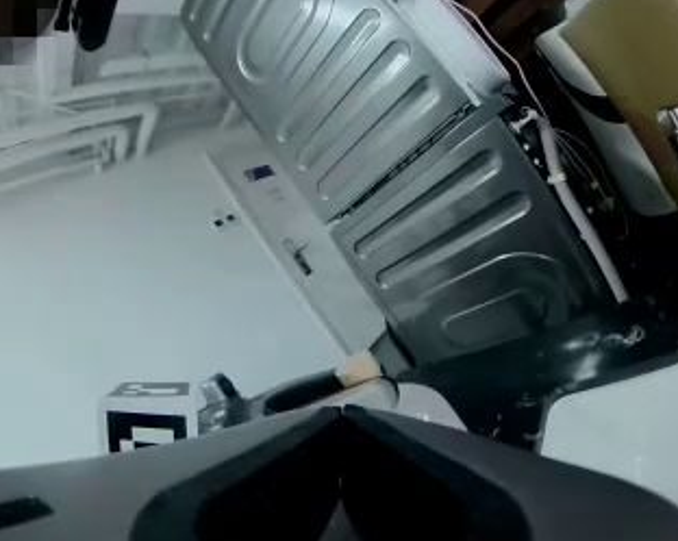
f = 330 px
What is the distance between the camera and pixel <61, 151>?

1.54 metres

How far is pixel <79, 246> beyond pixel <305, 168> as seen from the camera?

0.88 metres

For pixel <361, 20> and pixel <277, 220>, which is farther from the camera?

Pixel <277, 220>

Depth estimate for pixel <235, 270>, please.

2.22 metres

Tell me the distance between the camera and pixel <633, 94>.

0.34 metres

How far is pixel <361, 20> from pixel <633, 94>?

0.50 metres

